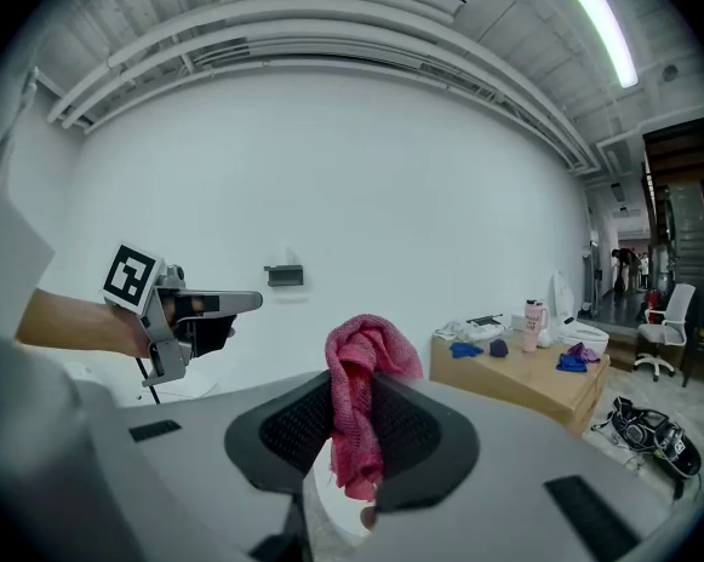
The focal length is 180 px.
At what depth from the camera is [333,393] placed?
0.095 m

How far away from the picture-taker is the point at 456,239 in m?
0.996

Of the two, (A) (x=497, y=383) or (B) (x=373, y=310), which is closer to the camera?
(A) (x=497, y=383)

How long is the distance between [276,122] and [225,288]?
91.8 centimetres

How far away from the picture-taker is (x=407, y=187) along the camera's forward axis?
36.69 inches

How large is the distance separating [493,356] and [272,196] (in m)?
1.268

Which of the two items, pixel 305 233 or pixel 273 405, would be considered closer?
pixel 273 405

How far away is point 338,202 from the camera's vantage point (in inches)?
33.93

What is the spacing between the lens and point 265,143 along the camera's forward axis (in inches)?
30.69

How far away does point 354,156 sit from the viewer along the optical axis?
0.872m

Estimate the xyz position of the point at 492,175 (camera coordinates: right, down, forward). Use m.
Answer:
(1.045, -0.803, 1.062)

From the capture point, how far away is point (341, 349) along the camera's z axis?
104mm

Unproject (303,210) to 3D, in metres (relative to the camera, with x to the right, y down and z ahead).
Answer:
(-0.230, -0.338, 0.829)

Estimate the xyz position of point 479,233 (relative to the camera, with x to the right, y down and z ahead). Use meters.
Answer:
(0.824, -0.316, 1.032)

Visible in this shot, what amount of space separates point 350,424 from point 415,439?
43 millimetres

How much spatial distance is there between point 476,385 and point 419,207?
0.926 m

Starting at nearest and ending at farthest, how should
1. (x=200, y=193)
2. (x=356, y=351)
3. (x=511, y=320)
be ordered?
(x=356, y=351), (x=200, y=193), (x=511, y=320)

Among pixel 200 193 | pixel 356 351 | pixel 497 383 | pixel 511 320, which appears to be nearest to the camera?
pixel 356 351

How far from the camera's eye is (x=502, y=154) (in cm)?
109.4

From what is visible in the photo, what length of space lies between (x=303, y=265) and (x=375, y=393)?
792mm

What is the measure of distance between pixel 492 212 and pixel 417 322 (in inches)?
37.51

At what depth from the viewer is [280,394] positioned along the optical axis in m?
0.072

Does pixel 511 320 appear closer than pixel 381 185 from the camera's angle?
No
